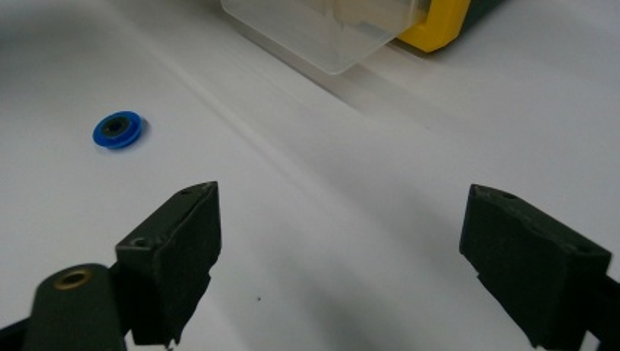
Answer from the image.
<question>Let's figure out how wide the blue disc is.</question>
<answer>0.030 m</answer>
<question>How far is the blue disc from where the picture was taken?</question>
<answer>0.201 m</answer>
